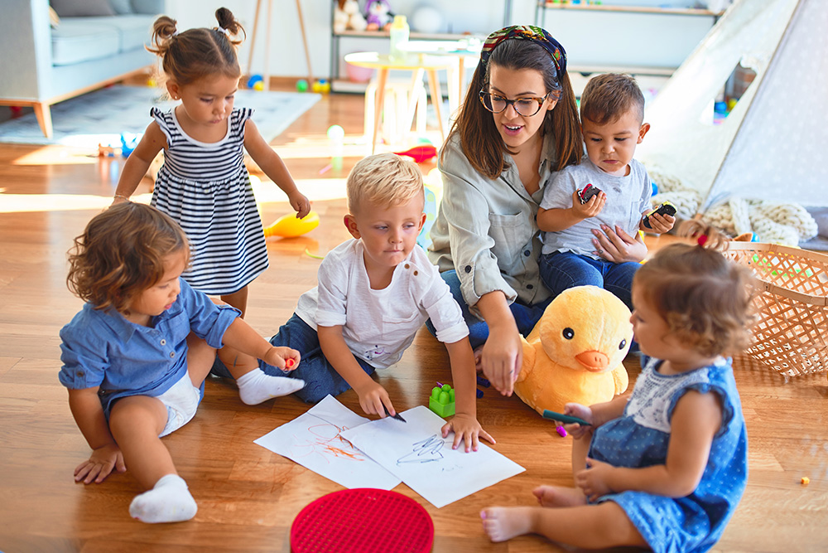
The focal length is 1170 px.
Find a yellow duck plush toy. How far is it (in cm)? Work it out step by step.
Location: (576, 351)
Edges: (536, 410), (614, 296)
Size in pixels = √((614 - 536)² + (410 - 296)²) = 138 px
Actual size ≈ 28.6 cm
Depth = focal length · actual size / size in pixels = 1170 · 28.6 / 138 = 242.5 cm
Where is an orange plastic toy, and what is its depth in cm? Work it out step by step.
Location: (292, 225)
Edges: (264, 231), (318, 220)
Size in pixels = √((318 - 264)² + (231 - 220)²) = 55 px
Actual size ≈ 16.3 cm
Depth = focal length · actual size / size in pixels = 1170 · 16.3 / 55 = 346.7 cm
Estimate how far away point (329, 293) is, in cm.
243.2
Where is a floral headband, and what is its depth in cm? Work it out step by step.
Location: (527, 36)
Edges: (487, 36), (565, 51)
Size in pixels = √((565 - 487)² + (51 - 36)²) = 79 px
Actual size ≈ 17.6 cm
Depth = focal length · actual size / size in pixels = 1170 · 17.6 / 79 = 260.7 cm
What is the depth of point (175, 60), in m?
2.465
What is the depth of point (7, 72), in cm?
453.6
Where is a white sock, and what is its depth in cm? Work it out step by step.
Location: (165, 502)
Edges: (129, 510), (191, 496)
Size in pixels = √((191 - 129)² + (510 - 496)²) = 64 px
Actual size ≈ 11.3 cm
Depth = focal length · actual size / size in pixels = 1170 · 11.3 / 64 = 206.6 cm
